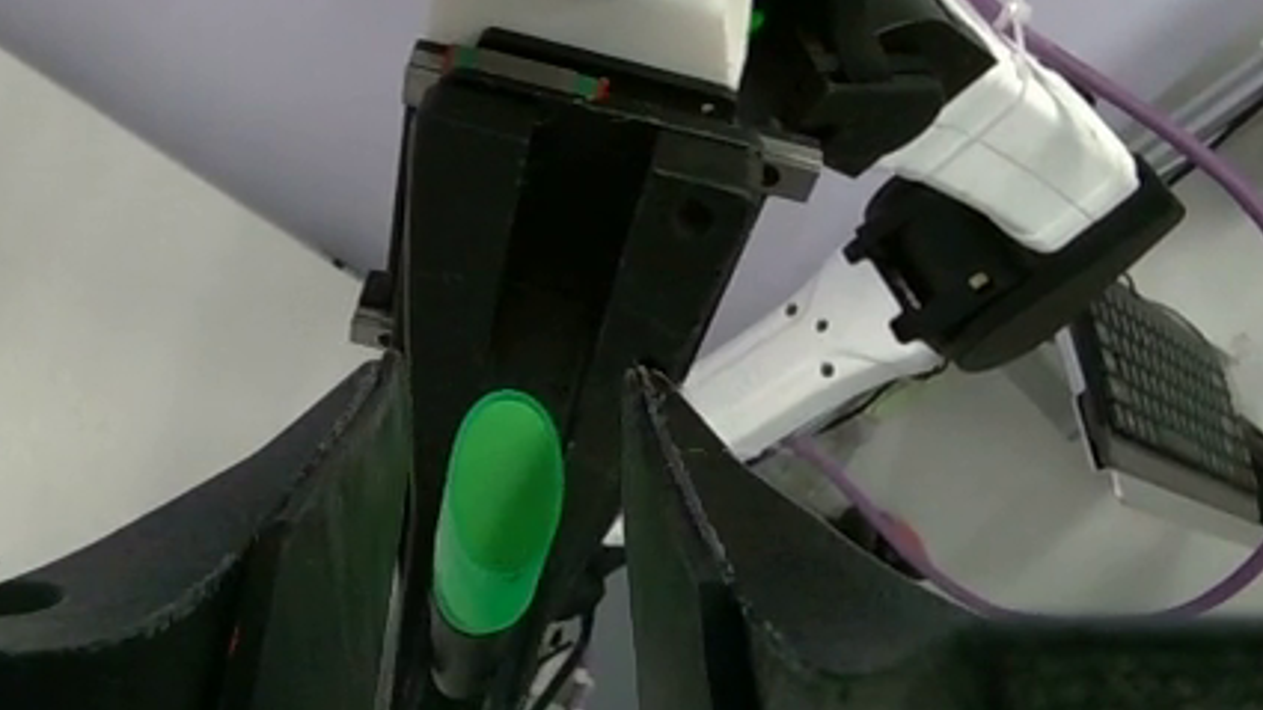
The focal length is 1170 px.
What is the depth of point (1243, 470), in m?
0.91
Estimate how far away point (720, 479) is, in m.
0.10
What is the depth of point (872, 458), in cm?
115.0
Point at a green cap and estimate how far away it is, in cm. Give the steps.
Position in the image: (497, 515)
Opposite edges: (444, 504), (558, 524)
Size in pixels = sqrt((558 - 444)^2 + (524 - 504)^2) = 116 px
Real size ≈ 1.8 cm
Distance = focal length * real size / size in pixels = 1170 * 1.8 / 116 = 18.2 cm
